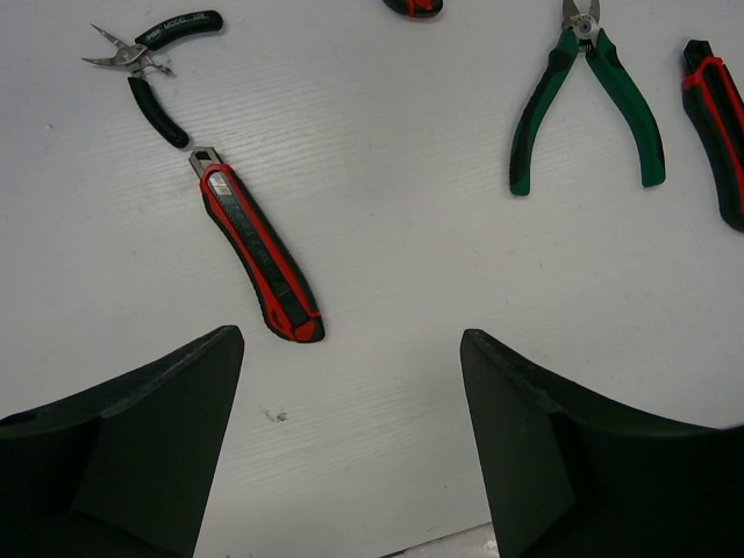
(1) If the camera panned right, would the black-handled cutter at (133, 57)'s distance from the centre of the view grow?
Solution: Yes
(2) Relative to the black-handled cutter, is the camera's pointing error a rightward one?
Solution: Yes
